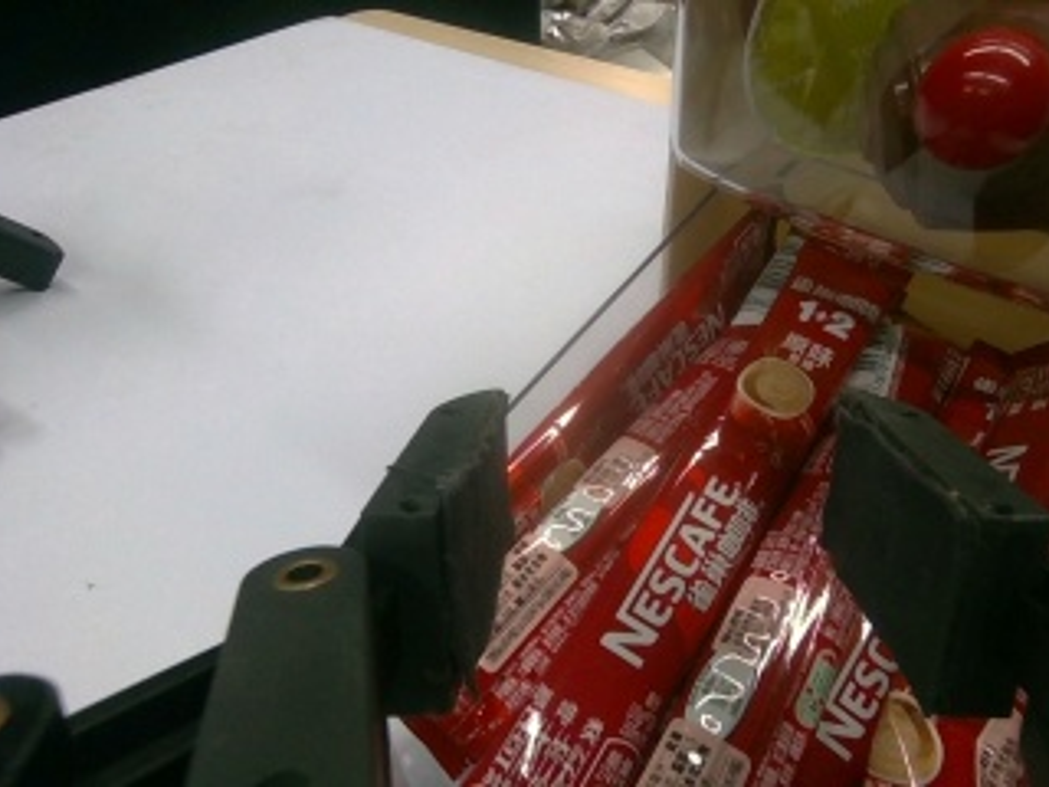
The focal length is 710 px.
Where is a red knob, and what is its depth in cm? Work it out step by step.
Pixel: (988, 96)
Opposite edges: (940, 52), (1031, 142)
Apparent size = √((1031 − 940)² + (142 − 52)²) = 128 px
Physical size ≈ 1.7 cm
Distance = focal length × physical size / apparent size = 710 × 1.7 / 128 = 9.4 cm
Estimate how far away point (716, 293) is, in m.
0.174
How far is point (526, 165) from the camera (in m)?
0.366
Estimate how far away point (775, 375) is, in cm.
15.0
